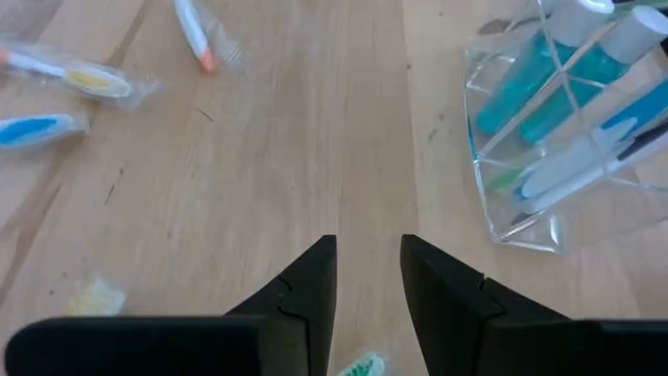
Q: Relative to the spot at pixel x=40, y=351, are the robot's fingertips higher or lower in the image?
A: Higher.
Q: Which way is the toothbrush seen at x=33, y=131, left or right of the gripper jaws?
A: Left.
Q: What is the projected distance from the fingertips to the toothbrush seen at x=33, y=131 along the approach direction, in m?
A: 0.060m.
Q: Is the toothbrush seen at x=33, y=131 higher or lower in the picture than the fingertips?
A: Higher.
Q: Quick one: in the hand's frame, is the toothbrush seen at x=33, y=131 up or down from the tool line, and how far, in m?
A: 0.027m up.
